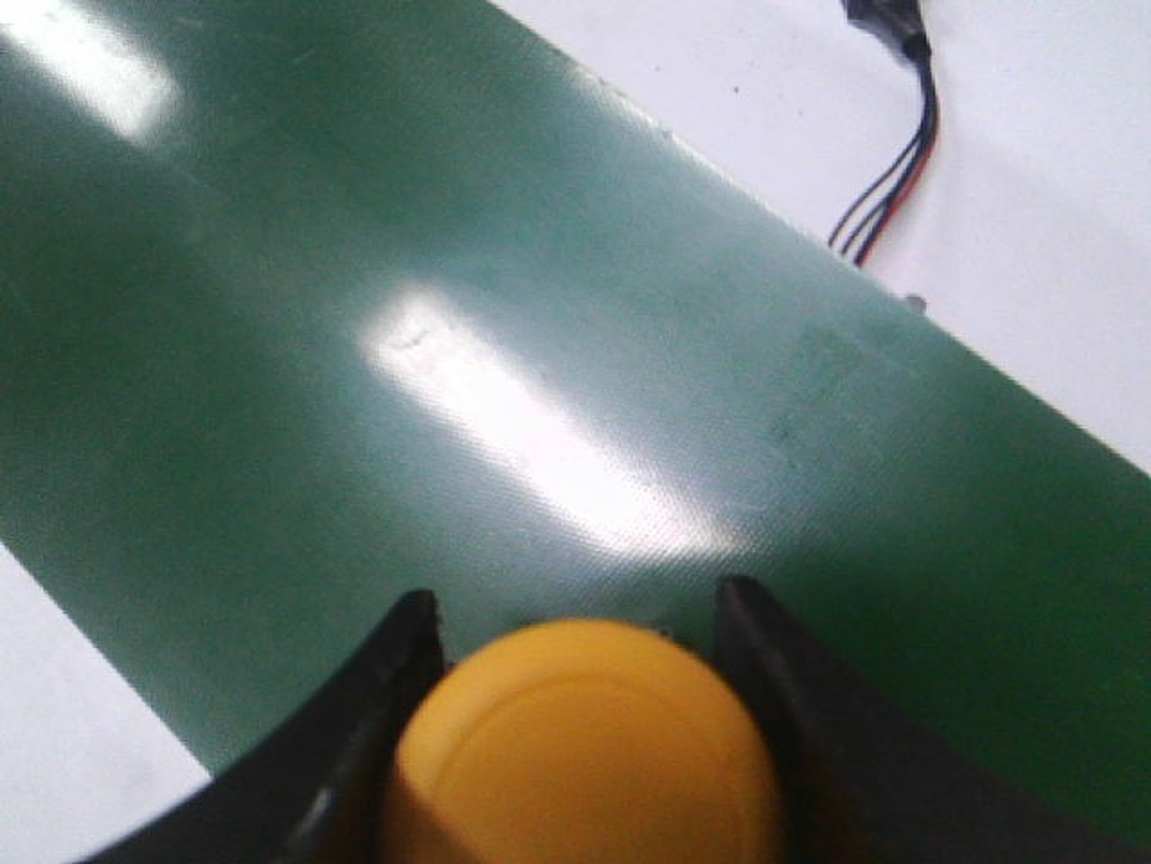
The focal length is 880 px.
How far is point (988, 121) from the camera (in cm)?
24.2
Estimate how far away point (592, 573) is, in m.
0.16
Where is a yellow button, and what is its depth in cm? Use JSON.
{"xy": [581, 742], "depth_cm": 8.6}
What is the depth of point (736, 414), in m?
0.16
